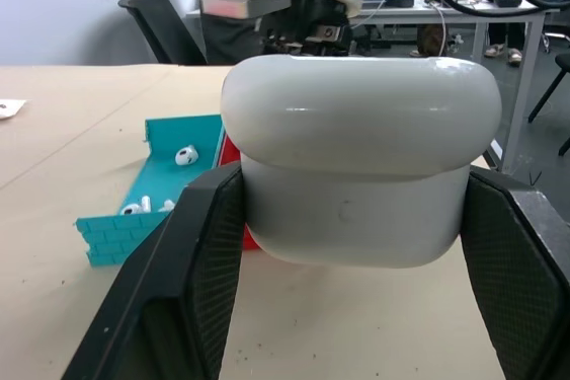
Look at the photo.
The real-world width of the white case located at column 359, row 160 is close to 1.9 in.
